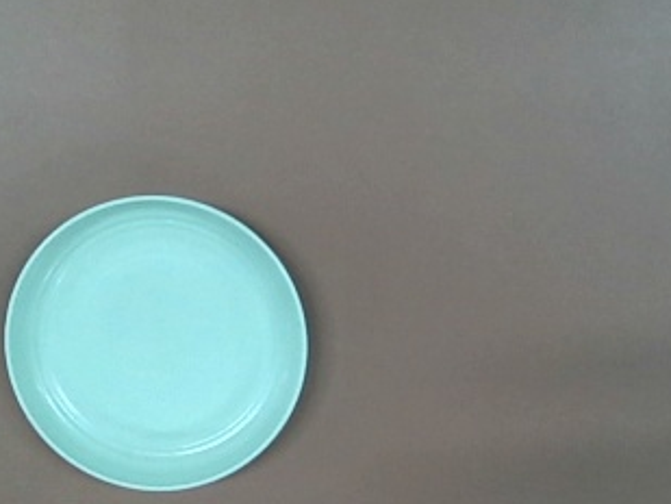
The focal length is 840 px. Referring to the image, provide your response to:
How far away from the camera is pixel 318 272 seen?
1.868ft

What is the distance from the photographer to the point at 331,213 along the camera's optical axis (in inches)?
22.27

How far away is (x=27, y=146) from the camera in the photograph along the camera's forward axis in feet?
1.805

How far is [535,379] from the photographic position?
0.585 m

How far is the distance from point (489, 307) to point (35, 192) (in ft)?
1.032

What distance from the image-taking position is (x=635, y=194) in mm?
576

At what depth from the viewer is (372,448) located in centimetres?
58.4

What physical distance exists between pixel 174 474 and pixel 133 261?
0.149 meters

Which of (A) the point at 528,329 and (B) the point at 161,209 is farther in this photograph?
(A) the point at 528,329

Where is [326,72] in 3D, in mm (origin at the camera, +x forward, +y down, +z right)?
(556, -114, -7)

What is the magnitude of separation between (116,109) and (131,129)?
0.052 ft

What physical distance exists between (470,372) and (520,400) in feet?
0.134

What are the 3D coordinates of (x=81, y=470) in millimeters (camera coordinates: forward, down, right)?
(576, 155, -181)

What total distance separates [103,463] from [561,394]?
321mm

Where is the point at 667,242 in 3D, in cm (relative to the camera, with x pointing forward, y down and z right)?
(58.0, -0.5, 22.1)

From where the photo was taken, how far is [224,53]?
551mm

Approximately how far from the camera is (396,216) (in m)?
0.568

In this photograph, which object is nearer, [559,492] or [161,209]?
[161,209]

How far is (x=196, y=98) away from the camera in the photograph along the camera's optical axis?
554 millimetres

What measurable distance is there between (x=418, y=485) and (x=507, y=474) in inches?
2.49
